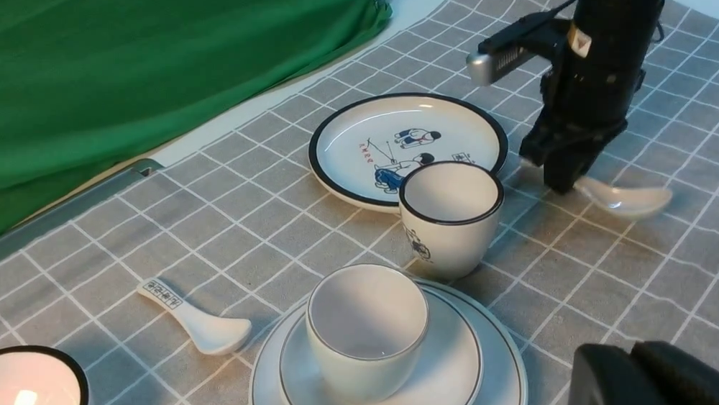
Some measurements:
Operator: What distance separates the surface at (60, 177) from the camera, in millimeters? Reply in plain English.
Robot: The camera is separated from the surface at (60, 177) by 624 mm.
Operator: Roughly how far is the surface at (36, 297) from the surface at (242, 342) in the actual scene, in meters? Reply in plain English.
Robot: The surface at (36, 297) and the surface at (242, 342) sit about 0.195 m from each other.
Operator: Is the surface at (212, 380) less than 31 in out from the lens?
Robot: Yes
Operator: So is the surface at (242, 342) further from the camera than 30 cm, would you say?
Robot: Yes
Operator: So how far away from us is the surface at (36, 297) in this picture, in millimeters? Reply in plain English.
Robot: The range from the camera to the surface at (36, 297) is 531 mm.
